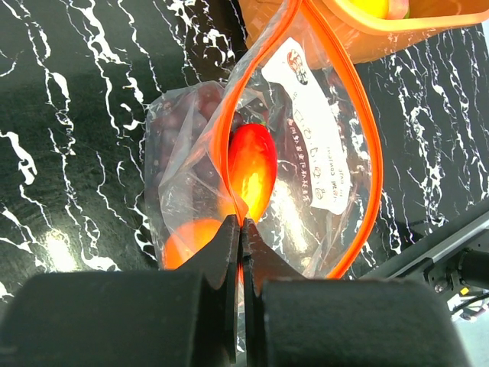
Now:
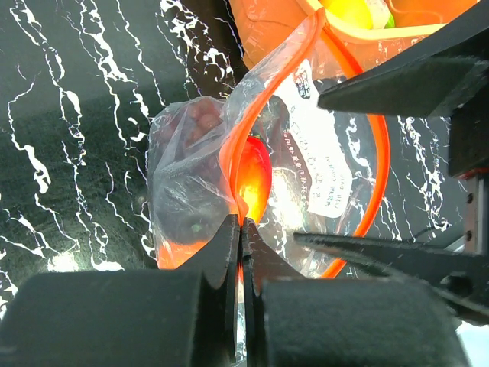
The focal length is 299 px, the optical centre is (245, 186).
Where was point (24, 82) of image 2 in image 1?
[5, 60]
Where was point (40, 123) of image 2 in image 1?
[23, 108]
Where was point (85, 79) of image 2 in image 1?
[74, 60]
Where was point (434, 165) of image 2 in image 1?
[435, 160]
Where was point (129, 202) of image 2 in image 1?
[122, 195]
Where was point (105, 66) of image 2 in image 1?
[96, 46]
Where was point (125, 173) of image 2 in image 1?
[118, 163]
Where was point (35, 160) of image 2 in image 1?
[19, 149]
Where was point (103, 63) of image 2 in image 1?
[93, 42]
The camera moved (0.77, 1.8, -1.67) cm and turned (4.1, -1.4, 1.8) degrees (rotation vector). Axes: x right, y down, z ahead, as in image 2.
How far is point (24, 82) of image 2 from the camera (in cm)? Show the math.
In image 1: (5, 60)
Lens distortion: small
With the camera's turn undone = (5, 60) rotated by (-4.1, 1.4, -1.8) degrees = (19, 94)
Parallax in y = 94 - 82 = 12 px
Pixels from centre = 94 - 186 = -92 px
Depth = (focal length * move down - pixels from centre * move ahead) / parallax = (299 * 1.8 - (-92) * (-1.67)) / 12 = (538.2 - 153.64) / 12 = 384.56 / 12 = 32.0 cm
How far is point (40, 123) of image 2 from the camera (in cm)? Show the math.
In image 1: (23, 108)
Lens distortion: small
With the camera's turn undone = (23, 108) rotated by (-4.1, 1.4, -1.8) degrees = (35, 138)
Parallax in y = 138 - 123 = 15 px
Pixels from centre = 138 - 186 = -48 px
Depth = (focal length * move down - pixels from centre * move ahead) / parallax = (299 * 1.8 - (-48) * (-1.67)) / 15 = (538.2 - 80.16) / 15 = 458.04 / 15 = 30.5 cm
